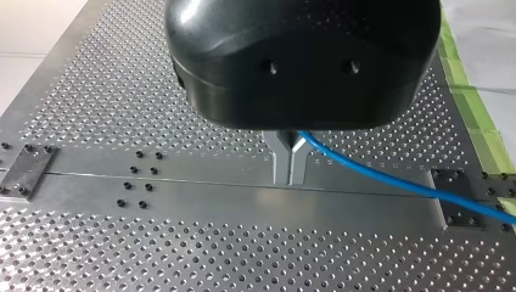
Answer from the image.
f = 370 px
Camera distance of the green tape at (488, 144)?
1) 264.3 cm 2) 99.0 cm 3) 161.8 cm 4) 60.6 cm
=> 4
